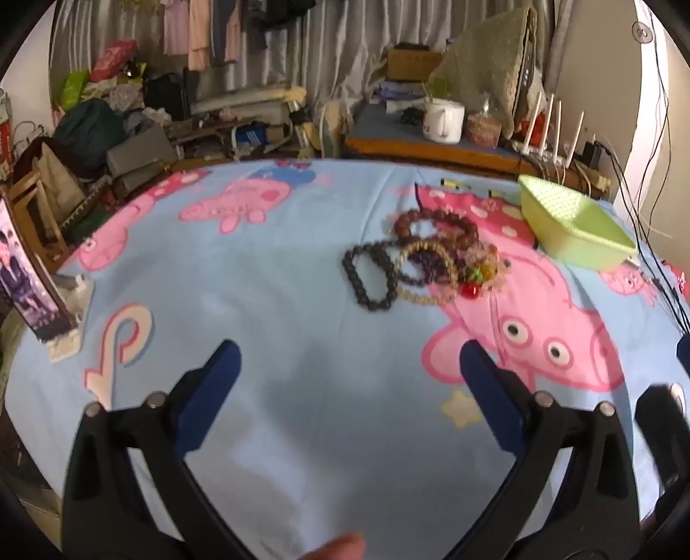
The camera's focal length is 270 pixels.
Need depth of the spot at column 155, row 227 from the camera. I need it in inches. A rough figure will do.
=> 12 in, roughly.
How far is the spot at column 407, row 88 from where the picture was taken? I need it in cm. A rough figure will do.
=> The spot at column 407, row 88 sits about 103 cm away.
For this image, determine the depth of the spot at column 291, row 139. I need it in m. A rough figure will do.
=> Looks like 1.61 m.
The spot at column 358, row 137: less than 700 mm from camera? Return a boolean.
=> true
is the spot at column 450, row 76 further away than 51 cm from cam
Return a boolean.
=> true
